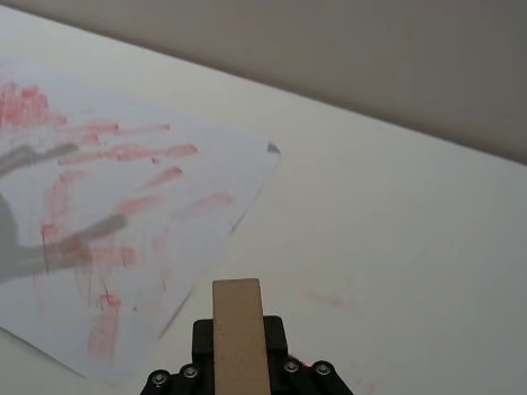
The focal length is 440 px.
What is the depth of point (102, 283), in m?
0.244
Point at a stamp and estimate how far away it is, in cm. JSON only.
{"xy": [237, 312], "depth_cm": 16.0}
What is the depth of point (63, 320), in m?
0.228
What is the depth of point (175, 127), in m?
0.345
